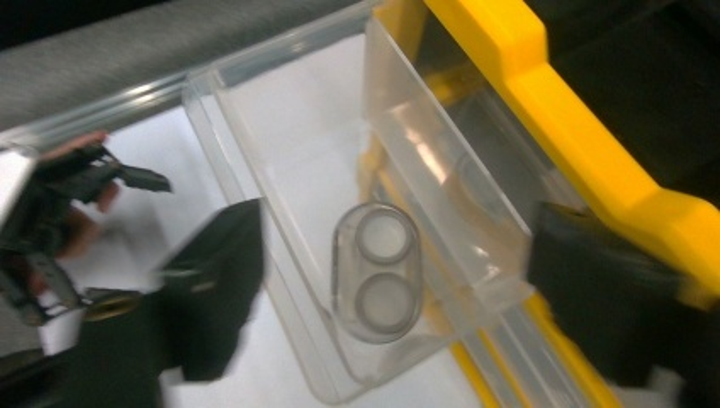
- pixel x=33, y=211 range from camera: 28 cm
- farther from camera (pixel x=182, y=48 vs pixel x=647, y=332): pixel x=182, y=48
- 3D distance between pixel x=182, y=48 and pixel x=544, y=323: 154 cm
- farther-by pixel x=21, y=266 vs pixel x=708, y=232: 18 cm
